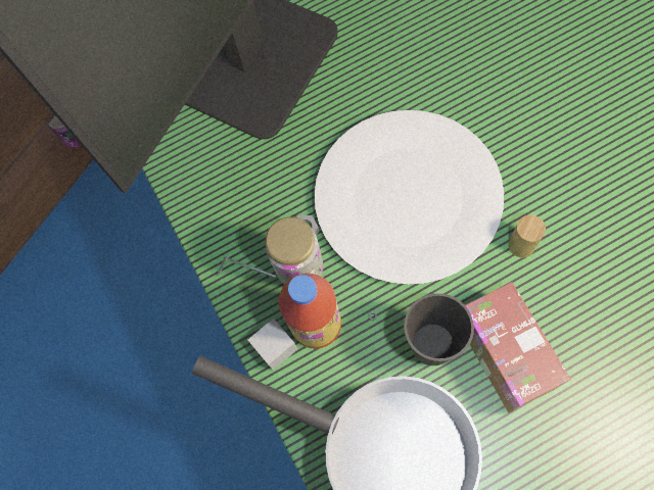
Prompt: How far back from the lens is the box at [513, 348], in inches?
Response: From the look of it, the box at [513, 348] is 33.0 inches from the camera.

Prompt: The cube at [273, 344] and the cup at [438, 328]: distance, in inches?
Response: The estimated distance from the cup at [438, 328] to the cube at [273, 344] is 8.3 inches.

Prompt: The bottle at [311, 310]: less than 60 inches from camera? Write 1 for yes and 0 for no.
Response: 1

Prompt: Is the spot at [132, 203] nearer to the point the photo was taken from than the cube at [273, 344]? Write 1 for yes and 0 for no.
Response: 0

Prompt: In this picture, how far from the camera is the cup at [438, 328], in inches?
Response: The cup at [438, 328] appears at a camera distance of 36.5 inches.

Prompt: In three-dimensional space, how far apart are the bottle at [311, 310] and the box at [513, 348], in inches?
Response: The distance separating the bottle at [311, 310] and the box at [513, 348] is roughly 9.4 inches.

